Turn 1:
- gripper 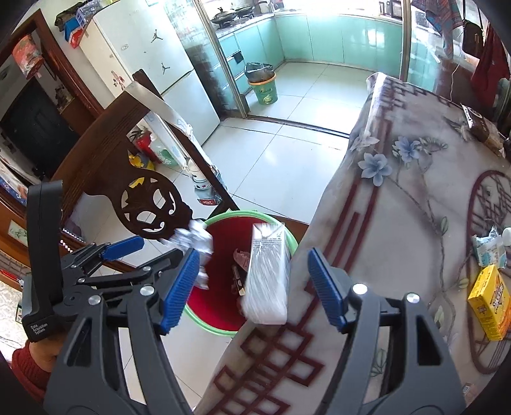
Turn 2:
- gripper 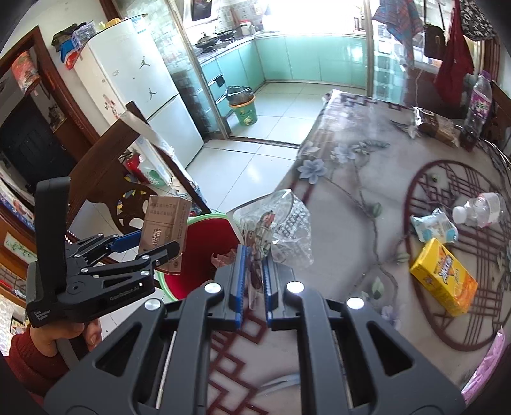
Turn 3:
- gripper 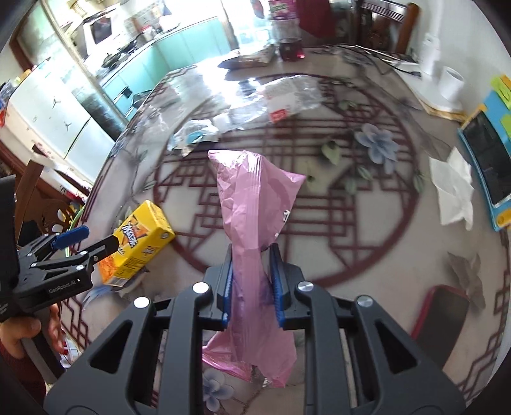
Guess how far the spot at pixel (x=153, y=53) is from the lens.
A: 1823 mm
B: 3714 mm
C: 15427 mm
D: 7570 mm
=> A: 1823 mm
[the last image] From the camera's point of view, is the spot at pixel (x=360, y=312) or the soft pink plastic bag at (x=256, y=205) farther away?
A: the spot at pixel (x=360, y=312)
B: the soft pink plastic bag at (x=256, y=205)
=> B: the soft pink plastic bag at (x=256, y=205)
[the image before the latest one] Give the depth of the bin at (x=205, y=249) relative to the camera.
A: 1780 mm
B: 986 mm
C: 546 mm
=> C: 546 mm
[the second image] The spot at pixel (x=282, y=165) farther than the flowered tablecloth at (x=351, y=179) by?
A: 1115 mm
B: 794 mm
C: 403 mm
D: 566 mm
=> A: 1115 mm
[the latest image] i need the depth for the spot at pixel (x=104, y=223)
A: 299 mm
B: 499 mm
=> A: 299 mm
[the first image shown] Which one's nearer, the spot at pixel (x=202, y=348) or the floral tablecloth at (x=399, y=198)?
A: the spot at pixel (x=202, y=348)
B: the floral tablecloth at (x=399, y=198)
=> B: the floral tablecloth at (x=399, y=198)
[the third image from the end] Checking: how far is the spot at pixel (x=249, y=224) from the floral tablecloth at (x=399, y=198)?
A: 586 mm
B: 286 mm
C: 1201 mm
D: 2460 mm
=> B: 286 mm
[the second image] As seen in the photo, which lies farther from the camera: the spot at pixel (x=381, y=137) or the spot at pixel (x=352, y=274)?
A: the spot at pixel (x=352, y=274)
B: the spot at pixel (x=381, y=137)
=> B: the spot at pixel (x=381, y=137)
